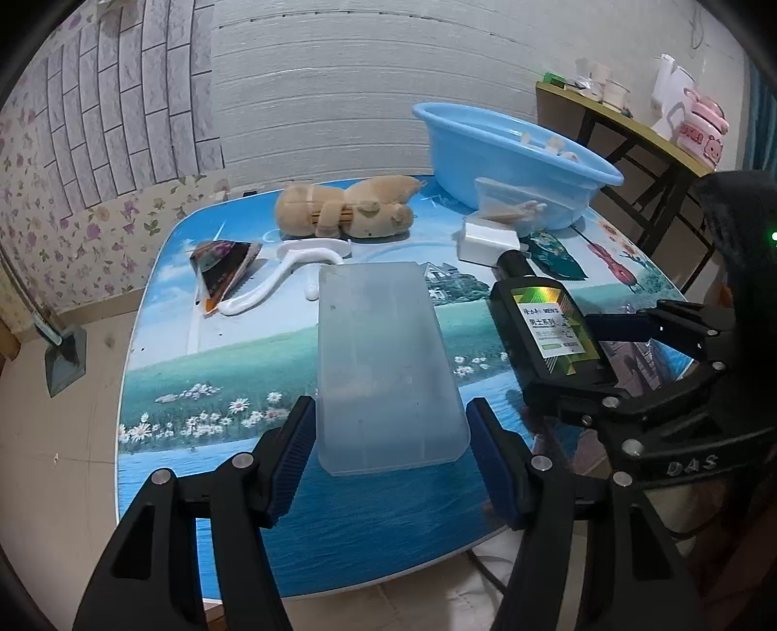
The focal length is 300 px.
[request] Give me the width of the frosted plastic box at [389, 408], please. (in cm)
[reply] 5.5
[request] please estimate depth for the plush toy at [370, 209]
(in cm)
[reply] 20.5
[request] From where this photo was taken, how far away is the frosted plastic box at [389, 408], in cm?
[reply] 10.9
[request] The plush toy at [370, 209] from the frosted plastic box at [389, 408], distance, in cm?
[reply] 15.0
